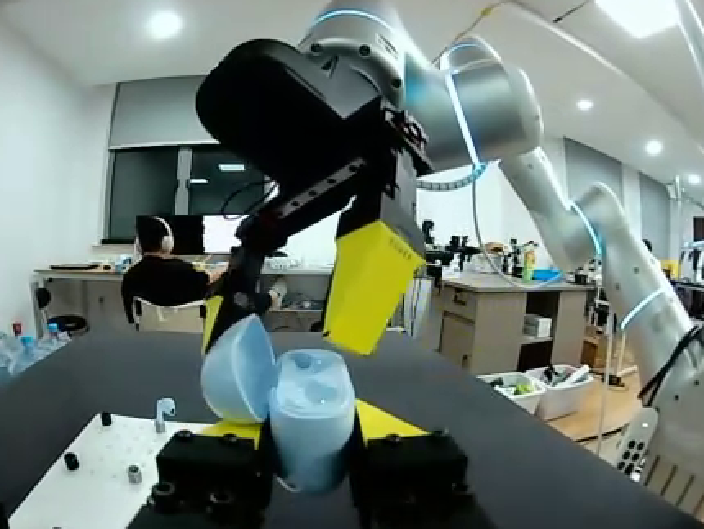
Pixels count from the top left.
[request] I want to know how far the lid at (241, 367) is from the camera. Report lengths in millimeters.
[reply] around 96 mm
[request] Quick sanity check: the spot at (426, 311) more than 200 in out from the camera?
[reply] no
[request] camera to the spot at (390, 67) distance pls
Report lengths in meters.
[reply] around 0.219 m
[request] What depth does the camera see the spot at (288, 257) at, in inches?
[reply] around 103.1 in
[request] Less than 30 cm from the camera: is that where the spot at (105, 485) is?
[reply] yes
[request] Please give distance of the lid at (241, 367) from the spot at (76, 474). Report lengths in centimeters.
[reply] around 23.1 cm
